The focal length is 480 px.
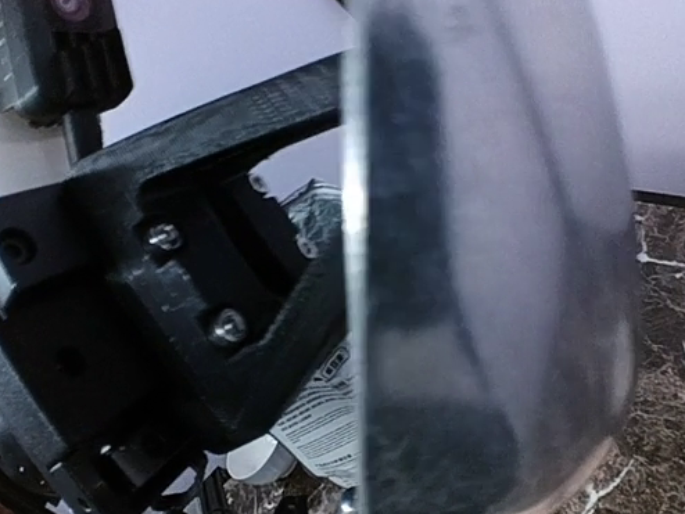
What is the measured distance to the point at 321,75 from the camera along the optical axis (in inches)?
3.03

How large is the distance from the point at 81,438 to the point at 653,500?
402 mm

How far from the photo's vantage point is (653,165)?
498 millimetres

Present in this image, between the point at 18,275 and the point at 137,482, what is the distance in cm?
4.6

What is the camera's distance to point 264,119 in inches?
3.11

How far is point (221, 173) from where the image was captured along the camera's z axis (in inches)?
3.88

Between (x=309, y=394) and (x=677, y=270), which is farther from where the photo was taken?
(x=677, y=270)

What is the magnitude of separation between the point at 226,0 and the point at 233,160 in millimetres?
672

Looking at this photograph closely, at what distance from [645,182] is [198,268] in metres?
0.622

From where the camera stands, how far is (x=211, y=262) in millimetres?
88

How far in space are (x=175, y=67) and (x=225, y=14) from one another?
0.111 meters

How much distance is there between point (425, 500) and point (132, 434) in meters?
0.058

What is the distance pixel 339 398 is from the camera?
13.80 inches

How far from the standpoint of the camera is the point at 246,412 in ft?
0.274

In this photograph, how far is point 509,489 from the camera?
0.063 meters

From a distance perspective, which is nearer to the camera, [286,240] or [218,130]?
[218,130]

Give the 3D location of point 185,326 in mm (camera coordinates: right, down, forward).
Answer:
(-29, 13, 84)

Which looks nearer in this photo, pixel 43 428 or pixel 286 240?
pixel 43 428

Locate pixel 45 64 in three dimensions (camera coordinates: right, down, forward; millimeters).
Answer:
(-74, -49, 96)

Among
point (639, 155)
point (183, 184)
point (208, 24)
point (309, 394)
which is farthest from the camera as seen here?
point (208, 24)

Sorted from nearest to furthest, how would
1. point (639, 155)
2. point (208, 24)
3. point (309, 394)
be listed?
1. point (309, 394)
2. point (639, 155)
3. point (208, 24)

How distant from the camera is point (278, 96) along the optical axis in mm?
78

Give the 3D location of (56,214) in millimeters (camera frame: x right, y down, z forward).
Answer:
(-56, -9, 82)
